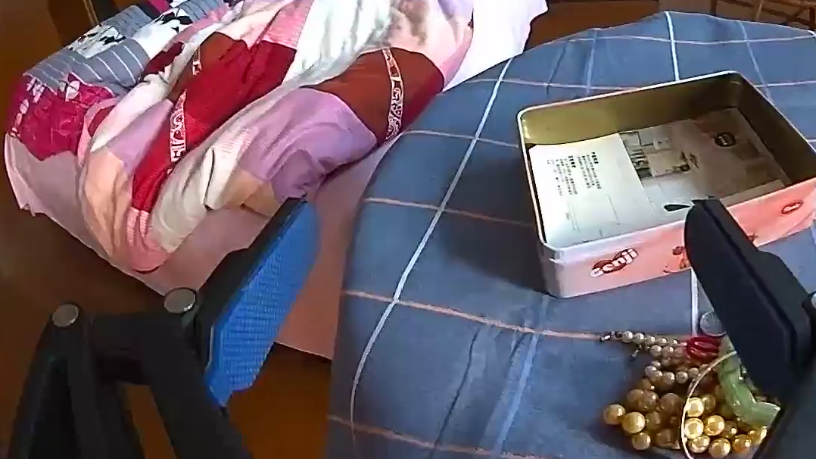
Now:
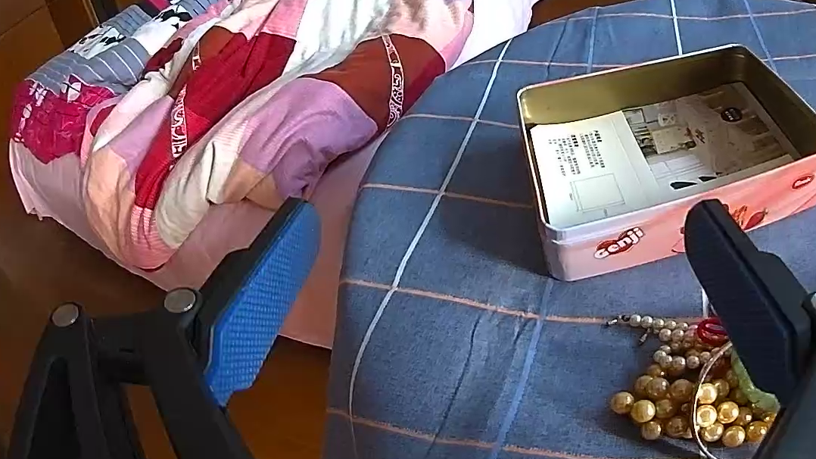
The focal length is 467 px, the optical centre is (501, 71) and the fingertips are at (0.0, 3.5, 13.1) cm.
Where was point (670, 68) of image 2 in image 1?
[666, 93]
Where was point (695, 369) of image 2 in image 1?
[684, 384]
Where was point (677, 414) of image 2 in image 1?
[666, 426]
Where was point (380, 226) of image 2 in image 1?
[381, 240]
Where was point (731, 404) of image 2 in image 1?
[717, 418]
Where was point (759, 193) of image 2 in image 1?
[750, 218]
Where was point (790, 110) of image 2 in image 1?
[782, 137]
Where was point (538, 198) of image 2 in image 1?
[536, 216]
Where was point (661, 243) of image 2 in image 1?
[654, 263]
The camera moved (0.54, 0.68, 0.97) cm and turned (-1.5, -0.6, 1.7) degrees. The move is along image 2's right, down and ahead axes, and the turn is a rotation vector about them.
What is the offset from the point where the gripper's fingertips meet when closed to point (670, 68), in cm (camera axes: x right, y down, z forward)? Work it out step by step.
In image 1: (666, 93)
Lens distortion: small
Corrected for the turn = (666, 93) rotated by (1.5, 0.6, -1.7) degrees = (672, 76)
Disparity in y = 76 − 68 = 8 px, too small to triangulate
Estimated depth ≈ 35.8 cm
Right of the camera ≈ 13.6 cm
Down from the camera ≈ -0.2 cm
From the fingertips = (right, down, depth) − fingertips = (13.6, -0.2, 35.8) − (0.0, 3.5, 13.1) = (13.6, -3.7, 22.7) cm
Is that point where the fingertips would close? no
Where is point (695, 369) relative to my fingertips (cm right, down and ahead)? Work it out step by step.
In image 1: (684, 384)
Lens distortion: too large to triangulate
Estimated depth ≈ 17.5 cm
Right of the camera ≈ 9.3 cm
Down from the camera ≈ 14.2 cm
From the fingertips = (right, down, depth) − fingertips = (9.3, 14.2, 17.5) − (0.0, 3.5, 13.1) = (9.3, 10.7, 4.4) cm
Is that point where the fingertips would close? no
